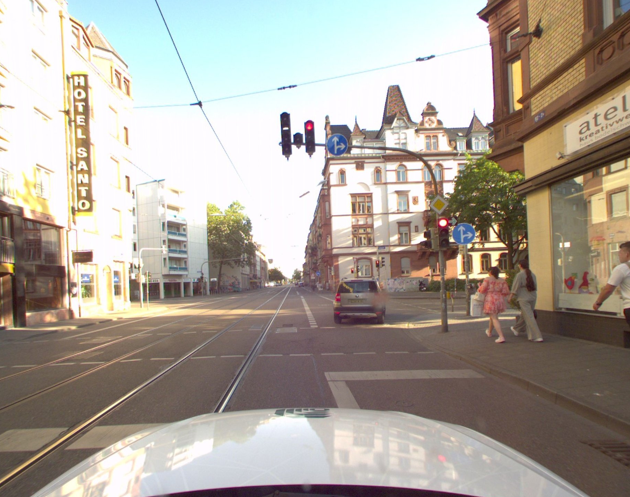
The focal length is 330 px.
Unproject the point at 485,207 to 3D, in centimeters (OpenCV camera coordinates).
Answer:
(1447, -336, 2981)

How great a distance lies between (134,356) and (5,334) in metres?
8.97

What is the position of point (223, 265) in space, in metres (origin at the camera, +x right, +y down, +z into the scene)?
(-21.27, 4.05, 76.61)

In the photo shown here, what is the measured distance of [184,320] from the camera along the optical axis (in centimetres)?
1502

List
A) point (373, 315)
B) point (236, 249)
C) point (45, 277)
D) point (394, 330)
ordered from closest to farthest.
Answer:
1. point (394, 330)
2. point (373, 315)
3. point (45, 277)
4. point (236, 249)

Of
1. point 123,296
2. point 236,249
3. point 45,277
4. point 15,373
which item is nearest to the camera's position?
point 15,373

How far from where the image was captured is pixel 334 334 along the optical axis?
9674mm

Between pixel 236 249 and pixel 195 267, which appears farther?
pixel 236 249

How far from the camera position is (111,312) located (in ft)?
68.4

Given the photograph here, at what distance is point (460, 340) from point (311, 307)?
11732 millimetres

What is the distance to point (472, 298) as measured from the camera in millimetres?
7803

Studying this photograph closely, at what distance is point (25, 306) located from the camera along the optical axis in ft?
48.6

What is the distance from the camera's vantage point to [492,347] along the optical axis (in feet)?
22.7

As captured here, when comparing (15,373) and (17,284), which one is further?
(17,284)

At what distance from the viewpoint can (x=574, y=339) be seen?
6764mm

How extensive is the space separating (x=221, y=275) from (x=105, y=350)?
7025cm

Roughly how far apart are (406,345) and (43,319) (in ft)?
55.8

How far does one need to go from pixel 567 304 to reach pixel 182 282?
5520 centimetres

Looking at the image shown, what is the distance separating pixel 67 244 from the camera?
17497 mm

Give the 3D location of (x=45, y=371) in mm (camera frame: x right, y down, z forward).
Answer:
(-5291, 2382, 6104)

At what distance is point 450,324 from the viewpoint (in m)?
10.4

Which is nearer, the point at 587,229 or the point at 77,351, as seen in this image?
the point at 587,229

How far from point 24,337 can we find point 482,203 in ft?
107
